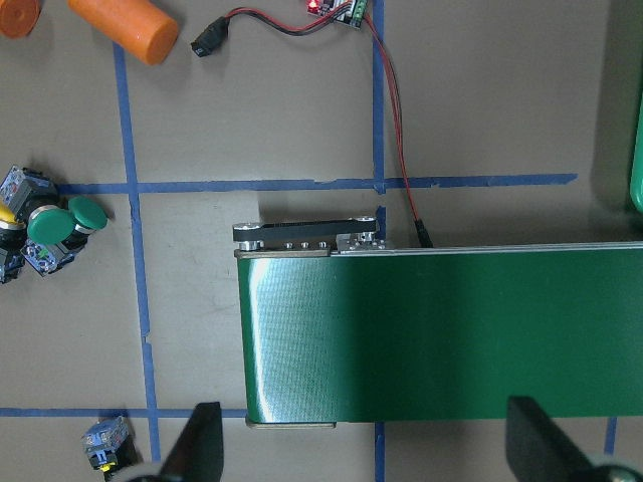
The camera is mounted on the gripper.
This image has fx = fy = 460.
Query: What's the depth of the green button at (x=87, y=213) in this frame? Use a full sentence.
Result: From the lens, the green button at (x=87, y=213) is about 43.7 cm away.
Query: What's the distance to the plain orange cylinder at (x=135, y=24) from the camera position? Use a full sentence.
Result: Relative to the camera, the plain orange cylinder at (x=135, y=24) sits at a depth of 38.8 cm.
